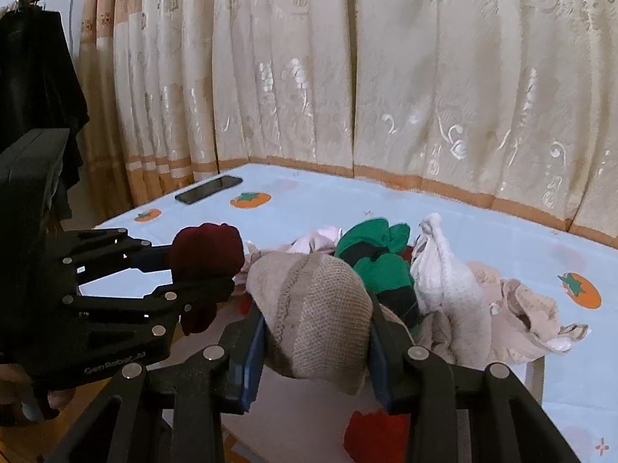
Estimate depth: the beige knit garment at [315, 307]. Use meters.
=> 0.098
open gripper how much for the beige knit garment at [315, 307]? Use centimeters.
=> 3.9
